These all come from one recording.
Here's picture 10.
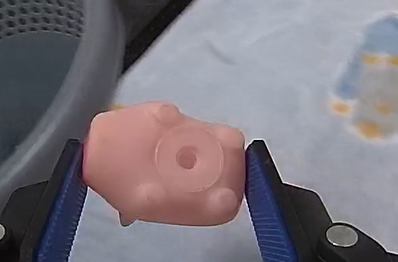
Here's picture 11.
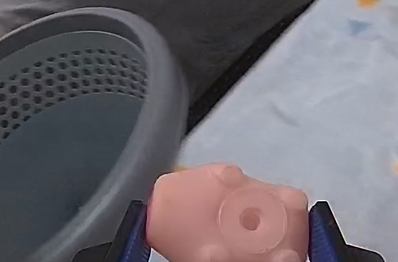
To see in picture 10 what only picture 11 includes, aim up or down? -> up
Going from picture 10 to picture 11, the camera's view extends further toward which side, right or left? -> left
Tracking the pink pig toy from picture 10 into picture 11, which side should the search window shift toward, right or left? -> right
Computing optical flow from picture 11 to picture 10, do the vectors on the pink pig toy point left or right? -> left
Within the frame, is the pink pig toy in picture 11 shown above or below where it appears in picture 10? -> below
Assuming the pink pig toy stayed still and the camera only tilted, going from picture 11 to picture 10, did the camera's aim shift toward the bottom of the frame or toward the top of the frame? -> toward the bottom of the frame
